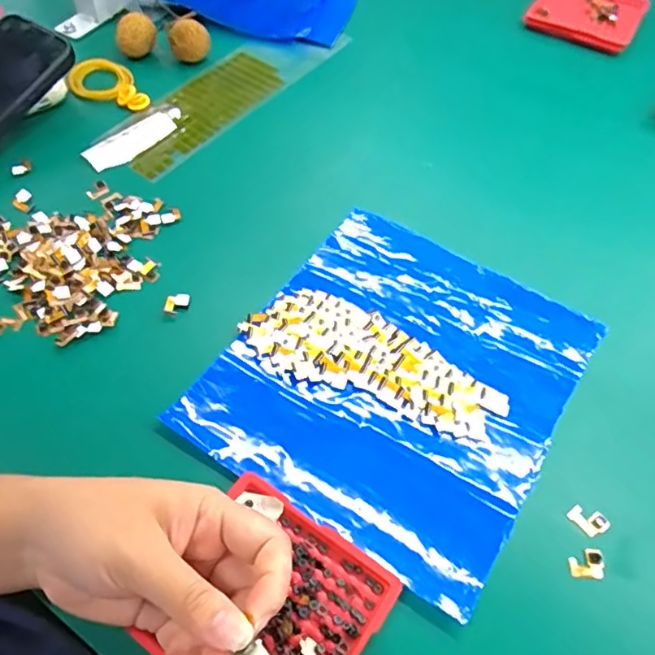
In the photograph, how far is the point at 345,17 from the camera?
1.988 feet

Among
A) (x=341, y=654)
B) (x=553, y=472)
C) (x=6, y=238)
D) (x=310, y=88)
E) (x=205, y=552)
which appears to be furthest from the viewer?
(x=310, y=88)

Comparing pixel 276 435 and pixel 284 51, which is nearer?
pixel 276 435

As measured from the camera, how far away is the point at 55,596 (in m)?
0.23

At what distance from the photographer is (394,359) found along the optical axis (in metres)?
0.37

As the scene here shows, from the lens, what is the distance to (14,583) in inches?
8.99

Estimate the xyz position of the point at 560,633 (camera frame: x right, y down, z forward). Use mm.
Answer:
(114, 152, 285)

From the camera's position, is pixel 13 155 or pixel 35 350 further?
pixel 13 155

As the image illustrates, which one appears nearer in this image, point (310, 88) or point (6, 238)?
point (6, 238)

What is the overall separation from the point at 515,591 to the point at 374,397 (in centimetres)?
12.8

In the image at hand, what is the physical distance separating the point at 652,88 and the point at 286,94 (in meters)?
0.33

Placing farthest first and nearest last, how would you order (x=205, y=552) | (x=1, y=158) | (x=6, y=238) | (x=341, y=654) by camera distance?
(x=1, y=158) → (x=6, y=238) → (x=341, y=654) → (x=205, y=552)

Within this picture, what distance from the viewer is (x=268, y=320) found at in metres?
0.37

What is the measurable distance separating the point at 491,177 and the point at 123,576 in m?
0.43

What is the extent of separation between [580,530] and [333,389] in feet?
0.51

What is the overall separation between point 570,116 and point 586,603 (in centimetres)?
42.1

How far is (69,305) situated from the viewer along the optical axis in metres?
0.36

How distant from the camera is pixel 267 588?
21.0cm

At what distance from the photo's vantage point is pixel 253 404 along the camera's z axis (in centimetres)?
34.4

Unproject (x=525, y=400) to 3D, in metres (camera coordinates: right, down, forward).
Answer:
(0.120, 0.046, 0.362)

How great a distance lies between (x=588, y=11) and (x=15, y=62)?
0.55 metres

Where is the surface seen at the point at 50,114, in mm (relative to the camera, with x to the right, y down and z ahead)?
(-236, -180, 475)

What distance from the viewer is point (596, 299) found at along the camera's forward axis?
42.5 centimetres
